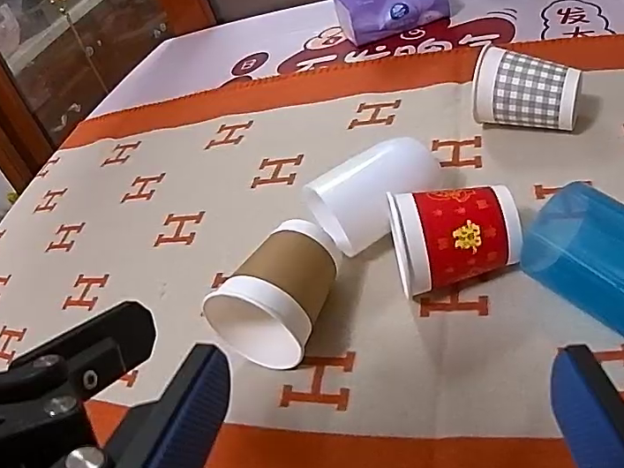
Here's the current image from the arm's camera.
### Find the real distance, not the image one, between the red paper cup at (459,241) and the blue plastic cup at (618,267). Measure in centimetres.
9.6 centimetres

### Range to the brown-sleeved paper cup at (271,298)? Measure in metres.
0.310 metres

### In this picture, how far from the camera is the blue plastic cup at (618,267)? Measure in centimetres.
27.7 centimetres

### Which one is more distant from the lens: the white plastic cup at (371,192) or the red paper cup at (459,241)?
The white plastic cup

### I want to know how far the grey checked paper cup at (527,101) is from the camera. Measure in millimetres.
426 millimetres

